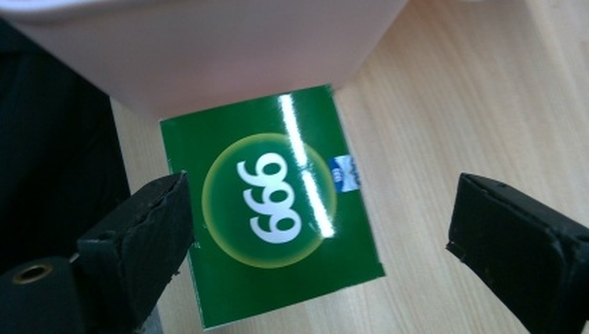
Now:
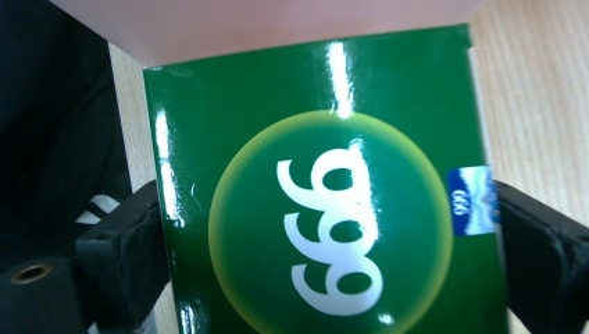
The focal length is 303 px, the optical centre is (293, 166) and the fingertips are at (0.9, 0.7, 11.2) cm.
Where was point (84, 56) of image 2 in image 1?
[85, 115]
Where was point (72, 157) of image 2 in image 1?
[70, 200]
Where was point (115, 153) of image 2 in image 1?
[106, 194]
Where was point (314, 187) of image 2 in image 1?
[258, 174]
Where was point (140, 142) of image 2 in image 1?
[139, 175]
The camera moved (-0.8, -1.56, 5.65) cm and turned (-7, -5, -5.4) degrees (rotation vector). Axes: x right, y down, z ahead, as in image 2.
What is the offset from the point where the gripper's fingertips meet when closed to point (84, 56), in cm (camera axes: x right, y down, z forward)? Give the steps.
Match in image 1: (85, 115)
Lens distortion: small
With the camera's turn undone = (85, 115) rotated by (7, 5, 5.4) degrees = (123, 62)
Disparity in x = 123 − 84 = 39 px
Pixels from centre = 123 − 293 = -170 px
Depth = (focal length × move right − pixels from centre × move ahead) ÷ disparity = (303 × (-0.8) − (-170) × 5.65) ÷ 39 = (-242.4 − (-960.5)) ÷ 39 = 718.1 ÷ 39 = 18.4 cm
Right of the camera ≈ -12.9 cm
Down from the camera ≈ -6.8 cm
From the fingertips = (right, down, depth) − fingertips = (-12.9, -6.8, 18.4) − (0.9, 0.7, 11.2) = (-13.8, -7.5, 7.2) cm
Between the fingers? no
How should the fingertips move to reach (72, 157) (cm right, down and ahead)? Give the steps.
Match in image 1: (70, 200)
Lens distortion: small
With the camera's turn undone = (70, 200) rotated by (7, 5, 5.4) degrees = (108, 143)
Disparity in x = 108 − 72 = 36 px
Pixels from centre = 108 − 293 = -185 px
Depth = (focal length × move right − pixels from centre × move ahead) ÷ disparity = (303 × (-0.8) − (-185) × 5.65) ÷ 36 = (-242.4 − (-1045.25)) ÷ 36 = 802.85 ÷ 36 = 22.3 cm
Right of the camera ≈ -16.4 cm
Down from the camera ≈ -0.6 cm
From the fingertips = (right, down, depth) − fingertips = (-16.4, -0.6, 22.3) − (0.9, 0.7, 11.2) = (-17.3, -1.3, 11.1) cm
Between the fingers? no
